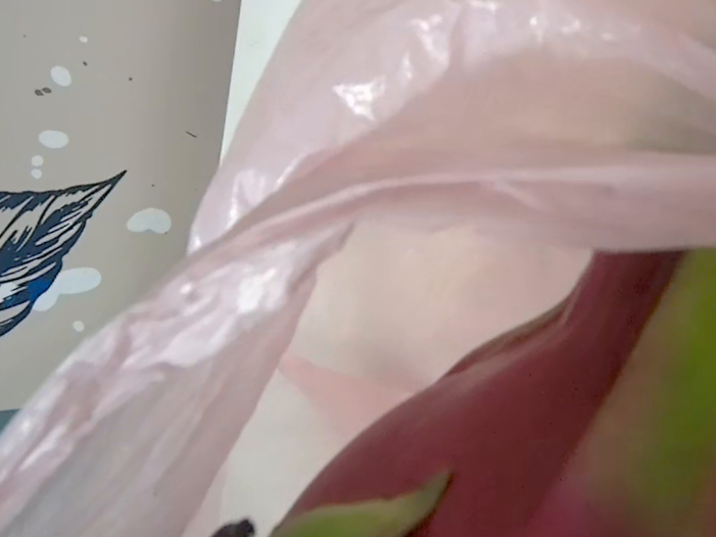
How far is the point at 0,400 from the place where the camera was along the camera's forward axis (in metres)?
0.497

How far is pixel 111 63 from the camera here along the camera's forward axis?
511 mm

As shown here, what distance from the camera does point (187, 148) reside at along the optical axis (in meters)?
0.541

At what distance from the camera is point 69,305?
511 millimetres

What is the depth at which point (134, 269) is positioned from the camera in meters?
0.529

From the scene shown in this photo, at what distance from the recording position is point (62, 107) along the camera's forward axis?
19.63 inches

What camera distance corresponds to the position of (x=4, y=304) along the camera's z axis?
49.3cm

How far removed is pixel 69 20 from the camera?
0.496 meters
